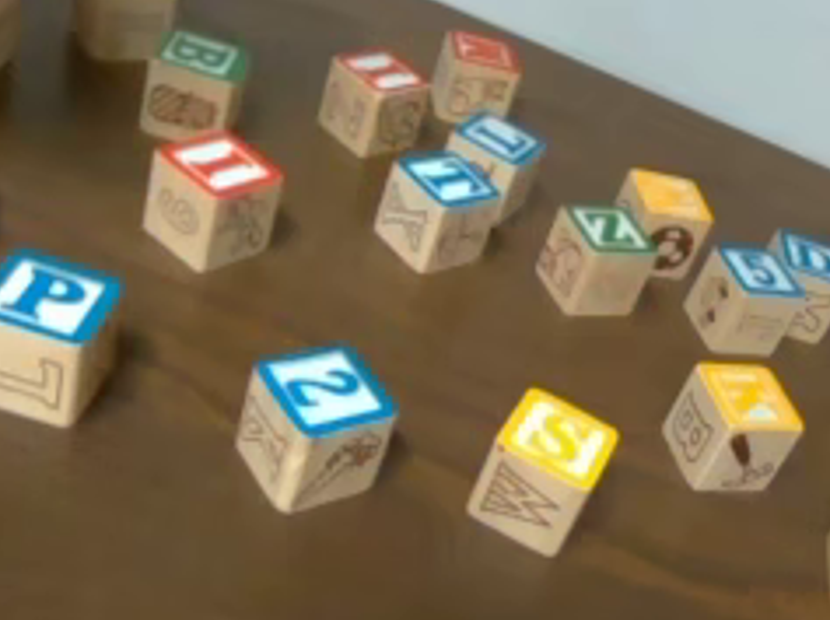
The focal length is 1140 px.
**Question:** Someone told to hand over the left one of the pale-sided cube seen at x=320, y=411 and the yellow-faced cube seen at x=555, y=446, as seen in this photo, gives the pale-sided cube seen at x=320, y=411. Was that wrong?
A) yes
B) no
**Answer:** B) no

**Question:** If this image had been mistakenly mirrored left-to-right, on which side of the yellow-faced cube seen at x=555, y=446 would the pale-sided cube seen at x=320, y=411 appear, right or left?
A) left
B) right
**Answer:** B) right

